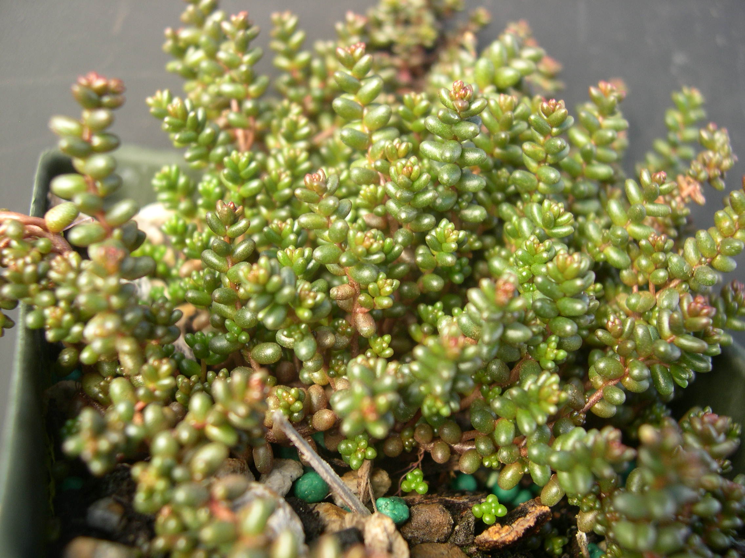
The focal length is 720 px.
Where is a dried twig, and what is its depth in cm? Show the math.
Position in the image: (320, 465)
Edges: (274, 411), (364, 515)
Apparent size = √((364 − 274)² + (515 − 411)²) = 138 px
Real size ≈ 1.6 cm
Depth = focal length × real size ÷ apparent size = 720 × 1.6 ÷ 138 = 8.3 cm
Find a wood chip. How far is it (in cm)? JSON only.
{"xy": [514, 526], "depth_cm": 8.7}
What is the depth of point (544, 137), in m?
0.096
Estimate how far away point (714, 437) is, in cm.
7.6
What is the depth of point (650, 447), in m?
0.069
